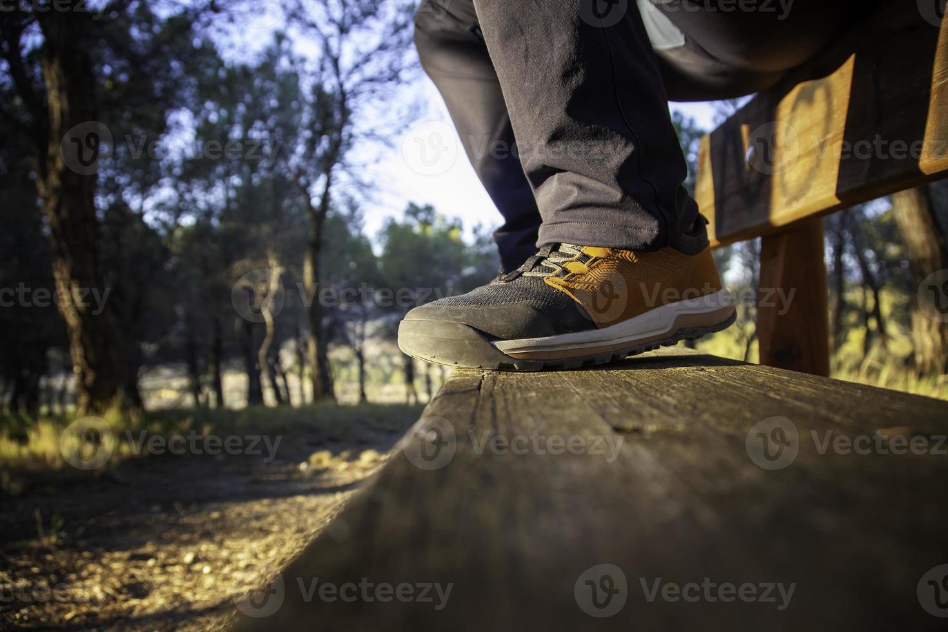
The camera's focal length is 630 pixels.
Can I get the width of the hiking shoe?
A: 0.102 meters
B: 0.033 meters
C: 0.058 meters
D: 0.019 meters
A
Quick question, how long is the white midsole?
A: 0.093 meters
B: 0.042 meters
C: 0.205 meters
D: 0.019 meters
C
Give me the longest visible dimension of the hiking shoe.
A: 0.455 meters
B: 1.182 meters
C: 0.283 meters
D: 0.734 meters
C
